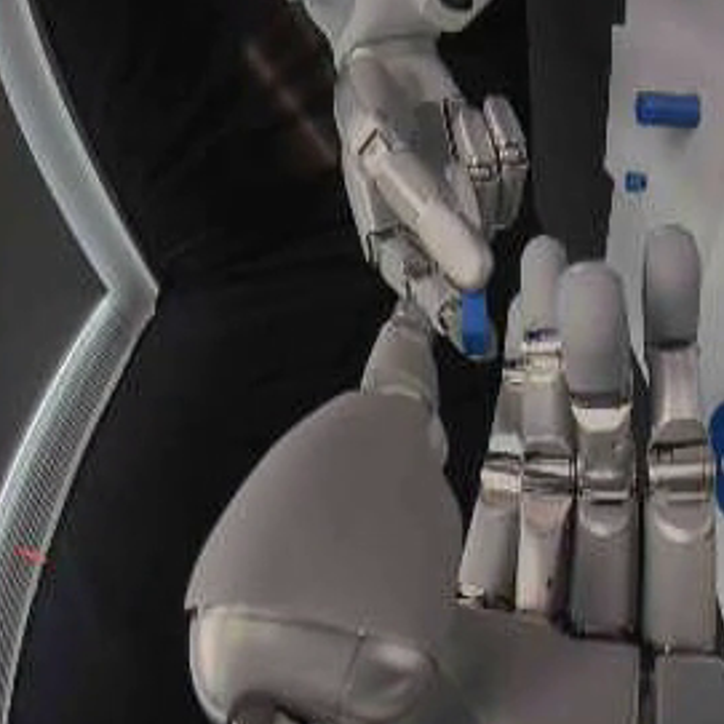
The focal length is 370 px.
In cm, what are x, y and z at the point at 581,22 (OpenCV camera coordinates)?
(21.5, -30.6, 28.0)

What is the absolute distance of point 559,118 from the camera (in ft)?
1.443

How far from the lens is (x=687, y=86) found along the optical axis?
0.410ft

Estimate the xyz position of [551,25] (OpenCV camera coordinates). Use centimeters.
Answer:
(23.2, -37.9, 36.9)

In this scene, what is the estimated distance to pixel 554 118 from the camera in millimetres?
464

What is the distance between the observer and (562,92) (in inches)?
15.71

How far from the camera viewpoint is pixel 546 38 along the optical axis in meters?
0.405

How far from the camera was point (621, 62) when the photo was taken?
7.66 inches

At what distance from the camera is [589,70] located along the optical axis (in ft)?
0.965

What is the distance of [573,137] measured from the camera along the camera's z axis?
0.399 metres

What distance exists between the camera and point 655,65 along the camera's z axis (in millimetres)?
152

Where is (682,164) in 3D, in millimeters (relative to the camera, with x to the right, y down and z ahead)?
(185, -103, 148)

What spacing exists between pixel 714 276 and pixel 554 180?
455 millimetres
